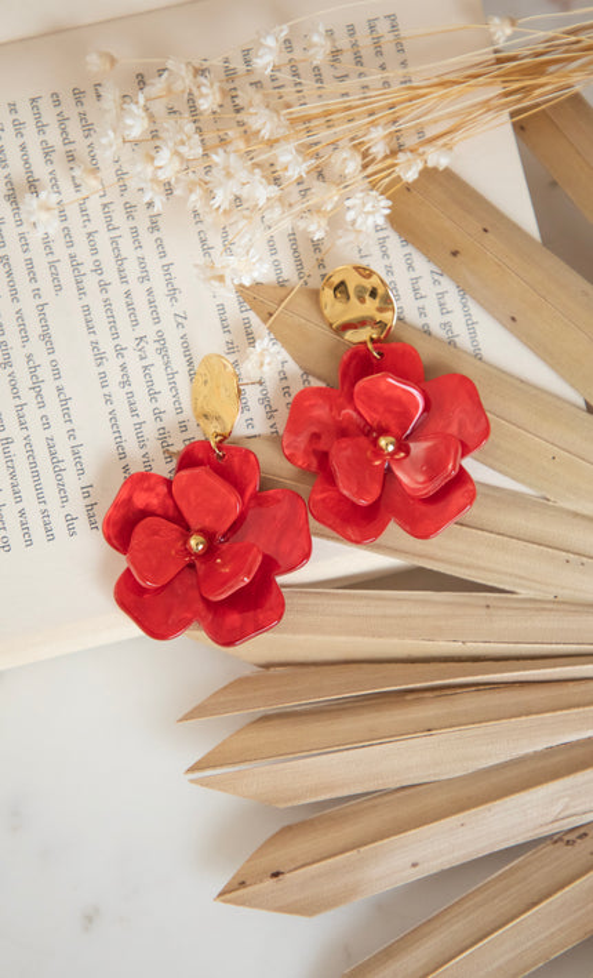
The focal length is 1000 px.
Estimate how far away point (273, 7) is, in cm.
22.5
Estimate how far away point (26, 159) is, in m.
0.228
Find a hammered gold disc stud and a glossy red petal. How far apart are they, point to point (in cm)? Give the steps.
Hammered gold disc stud: pixel (215, 397), depth ≈ 22.0 cm
Glossy red petal: pixel (429, 508), depth ≈ 21.0 cm
Difference in the image plane ≈ 5.2 cm
Depth difference = 22.0 − 21.0 = 1.0 cm
Total distance = √(difference in the image plane² + depth difference²) = √(5.2² + 1.0²) = 5.3 cm
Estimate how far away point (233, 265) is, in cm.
21.4
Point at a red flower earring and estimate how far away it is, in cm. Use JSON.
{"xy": [206, 531], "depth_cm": 21.3}
